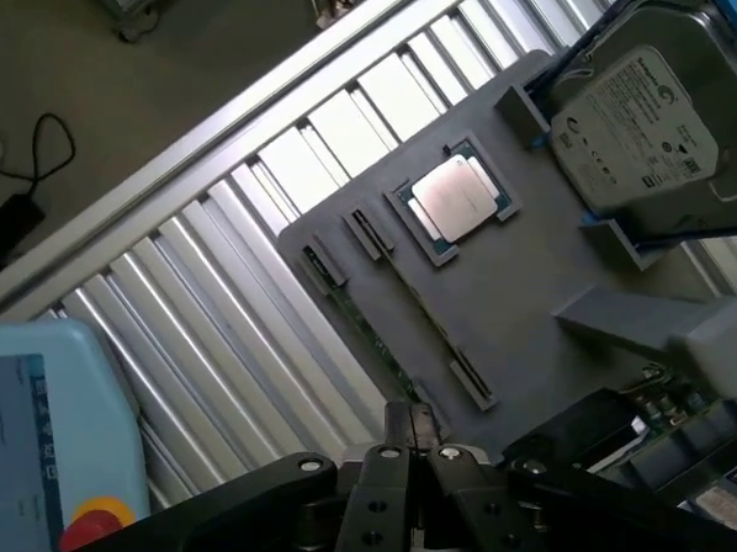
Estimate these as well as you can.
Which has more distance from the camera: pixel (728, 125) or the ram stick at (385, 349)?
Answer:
ram stick at (385, 349)
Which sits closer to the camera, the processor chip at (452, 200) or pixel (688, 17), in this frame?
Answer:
pixel (688, 17)
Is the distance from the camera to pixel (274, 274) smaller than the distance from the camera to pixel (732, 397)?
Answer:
No
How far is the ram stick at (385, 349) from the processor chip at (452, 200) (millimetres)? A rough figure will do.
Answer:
100
